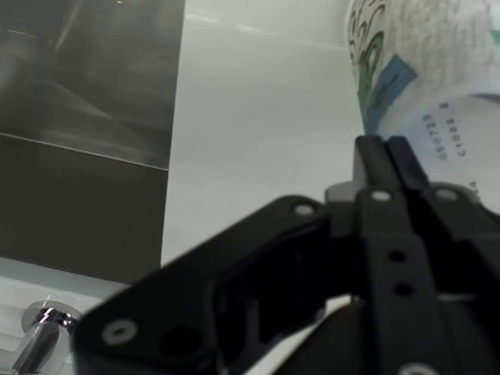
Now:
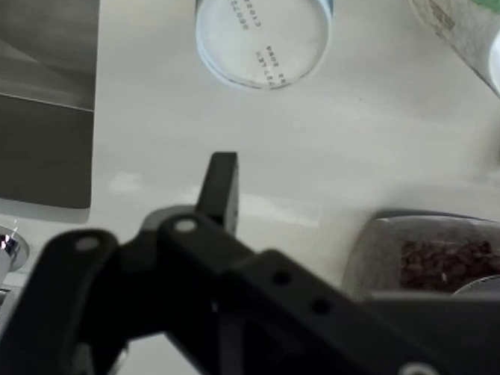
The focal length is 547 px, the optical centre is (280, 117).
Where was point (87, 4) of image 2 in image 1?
[164, 58]
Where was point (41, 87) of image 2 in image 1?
[113, 143]
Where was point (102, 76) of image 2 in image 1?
[178, 150]
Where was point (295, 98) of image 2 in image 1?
hidden
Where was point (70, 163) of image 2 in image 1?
[139, 230]
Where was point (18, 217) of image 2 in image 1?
[80, 295]
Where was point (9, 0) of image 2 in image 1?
[85, 54]
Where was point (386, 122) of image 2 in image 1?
out of view
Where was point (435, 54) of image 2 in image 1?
out of view
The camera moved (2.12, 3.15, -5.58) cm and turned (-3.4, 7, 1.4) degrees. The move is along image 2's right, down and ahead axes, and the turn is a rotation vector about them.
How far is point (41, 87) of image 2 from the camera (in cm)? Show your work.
In image 1: (113, 143)
Lens distortion: small
Without the rotation = (113, 143) rotated by (3.4, -7, -1.4) degrees = (37, 116)
Disparity in y = 116 - 87 = 29 px
Pixels from centre = 116 - 117 = -1 px
Depth = (focal length * move down - pixels from centre * move ahead) / disparity = (547 * 3.15 - (-1) * (-5.58)) / 29 = (1723.05 - 5.58) / 29 = 1717.47 / 29 = 59.2 cm
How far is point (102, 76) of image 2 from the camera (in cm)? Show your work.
In image 1: (178, 150)
Lens distortion: small
Without the rotation = (178, 150) rotated by (3.4, -7, -1.4) degrees = (108, 121)
Disparity in y = 121 - 76 = 45 px
Pixels from centre = 121 - 117 = 4 px
Depth = (focal length * move down - pixels from centre * move ahead) / disparity = (547 * 3.15 - 4 * (-5.58)) / 45 = (1723.05 - (-22.32)) / 45 = 1745.37 / 45 = 38.8 cm
